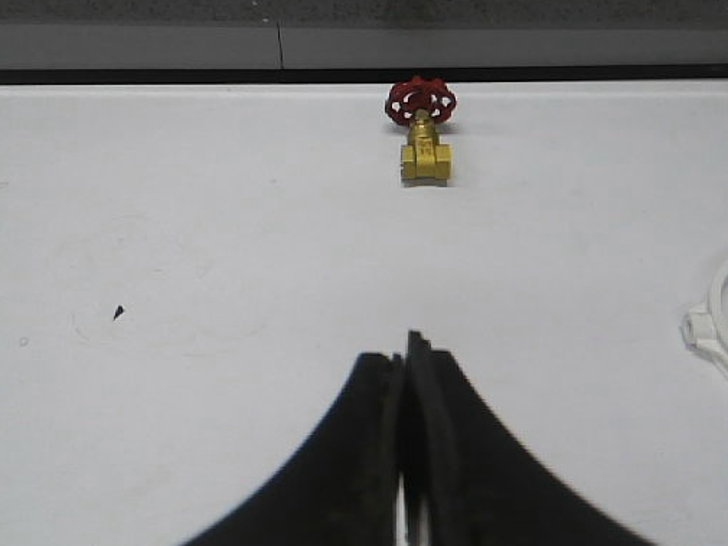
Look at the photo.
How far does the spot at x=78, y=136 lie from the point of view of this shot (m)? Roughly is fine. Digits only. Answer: 0.53
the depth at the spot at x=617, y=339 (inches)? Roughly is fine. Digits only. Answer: 16
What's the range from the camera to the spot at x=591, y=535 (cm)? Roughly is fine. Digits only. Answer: 7
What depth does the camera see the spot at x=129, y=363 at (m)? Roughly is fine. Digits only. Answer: 0.40
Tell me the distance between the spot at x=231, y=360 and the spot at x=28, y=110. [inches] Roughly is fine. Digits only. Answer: 12
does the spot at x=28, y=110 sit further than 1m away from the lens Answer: No.
